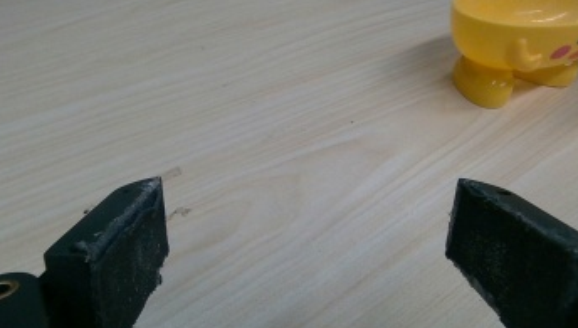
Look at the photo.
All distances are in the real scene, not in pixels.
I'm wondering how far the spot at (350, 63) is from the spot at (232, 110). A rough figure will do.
Roughly 100 mm
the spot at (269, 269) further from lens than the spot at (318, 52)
No
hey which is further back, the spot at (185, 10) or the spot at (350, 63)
The spot at (185, 10)
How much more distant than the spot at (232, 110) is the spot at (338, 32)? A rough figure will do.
Roughly 72 mm
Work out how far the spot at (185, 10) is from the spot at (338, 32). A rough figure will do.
Roughly 136 mm
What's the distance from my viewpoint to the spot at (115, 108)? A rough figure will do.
Roughly 229 mm
